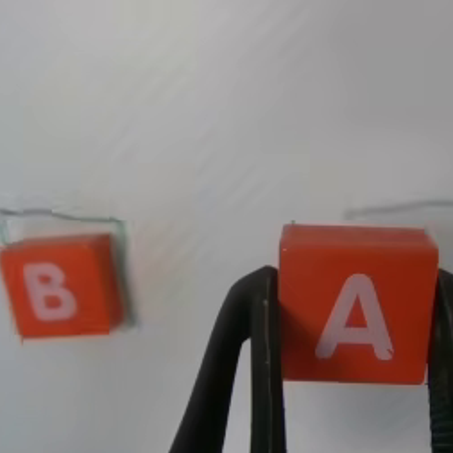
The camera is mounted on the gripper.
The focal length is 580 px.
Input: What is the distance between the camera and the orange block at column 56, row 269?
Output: Looks like 16.9 centimetres.
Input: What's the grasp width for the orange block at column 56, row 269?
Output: 3.1 centimetres
